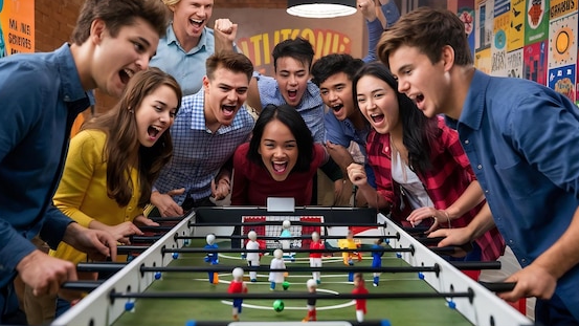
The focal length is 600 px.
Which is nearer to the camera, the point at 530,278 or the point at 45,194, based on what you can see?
the point at 530,278

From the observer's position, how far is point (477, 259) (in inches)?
111

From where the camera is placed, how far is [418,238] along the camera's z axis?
2151 mm

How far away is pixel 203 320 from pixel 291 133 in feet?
5.96

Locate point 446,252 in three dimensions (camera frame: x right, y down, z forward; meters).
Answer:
(0.54, 0.31, 2.05)

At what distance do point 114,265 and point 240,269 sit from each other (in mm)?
335

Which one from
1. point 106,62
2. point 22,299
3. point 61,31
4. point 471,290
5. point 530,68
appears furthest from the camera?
point 61,31

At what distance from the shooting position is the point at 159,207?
2935mm

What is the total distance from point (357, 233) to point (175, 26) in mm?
1801

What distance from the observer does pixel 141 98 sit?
258 cm

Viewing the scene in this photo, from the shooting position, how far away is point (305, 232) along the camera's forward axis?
9.17 ft

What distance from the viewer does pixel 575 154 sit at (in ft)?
4.91

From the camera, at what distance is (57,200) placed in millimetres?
2348

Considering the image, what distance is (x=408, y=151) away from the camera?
2.63 metres

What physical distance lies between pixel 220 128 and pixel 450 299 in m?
1.97

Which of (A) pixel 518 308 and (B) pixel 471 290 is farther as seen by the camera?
(A) pixel 518 308

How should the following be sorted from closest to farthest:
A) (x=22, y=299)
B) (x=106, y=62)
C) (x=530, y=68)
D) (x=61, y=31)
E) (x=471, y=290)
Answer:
(x=471, y=290)
(x=106, y=62)
(x=22, y=299)
(x=530, y=68)
(x=61, y=31)

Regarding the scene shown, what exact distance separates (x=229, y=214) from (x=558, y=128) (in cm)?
172

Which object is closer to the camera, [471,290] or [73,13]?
[471,290]

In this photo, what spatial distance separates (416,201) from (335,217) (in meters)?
0.41

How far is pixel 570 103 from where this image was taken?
1721 mm

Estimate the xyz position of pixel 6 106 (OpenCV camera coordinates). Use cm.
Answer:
(-69, -14, 145)

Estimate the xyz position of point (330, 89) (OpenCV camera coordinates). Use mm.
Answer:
(235, -422, 3432)
